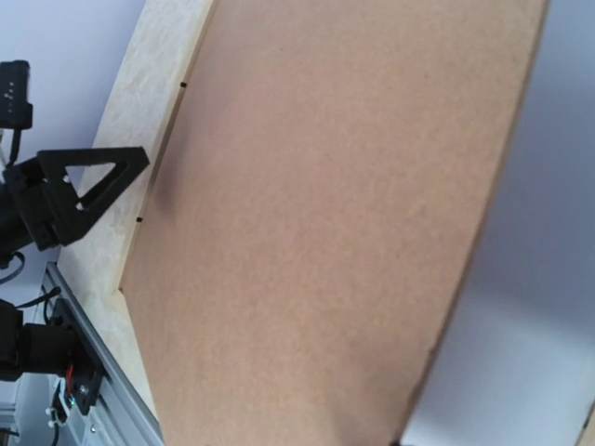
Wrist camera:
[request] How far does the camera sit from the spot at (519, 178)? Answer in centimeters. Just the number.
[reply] 21.7
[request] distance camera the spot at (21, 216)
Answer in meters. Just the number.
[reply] 0.310
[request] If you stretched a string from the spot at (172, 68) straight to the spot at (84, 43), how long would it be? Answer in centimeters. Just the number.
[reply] 23.7
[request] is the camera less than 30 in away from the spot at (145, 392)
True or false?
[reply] true
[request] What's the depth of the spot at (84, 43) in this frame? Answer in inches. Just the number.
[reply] 26.0
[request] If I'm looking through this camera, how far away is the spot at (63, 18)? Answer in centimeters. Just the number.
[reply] 63.4
